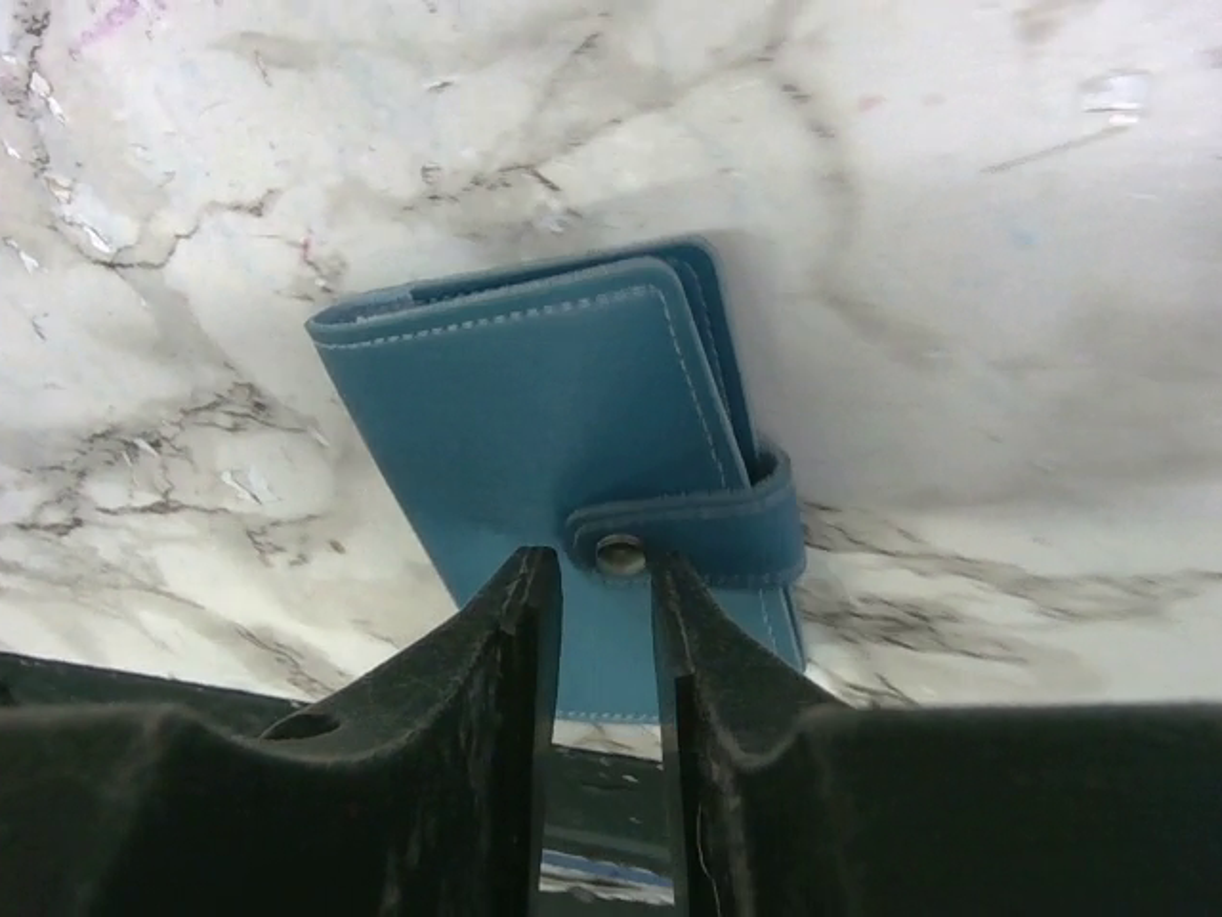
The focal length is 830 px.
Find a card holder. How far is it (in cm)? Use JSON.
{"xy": [541, 390], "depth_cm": 13.6}
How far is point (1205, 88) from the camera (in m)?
0.104
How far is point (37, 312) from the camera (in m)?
0.188
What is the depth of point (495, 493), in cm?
15.3
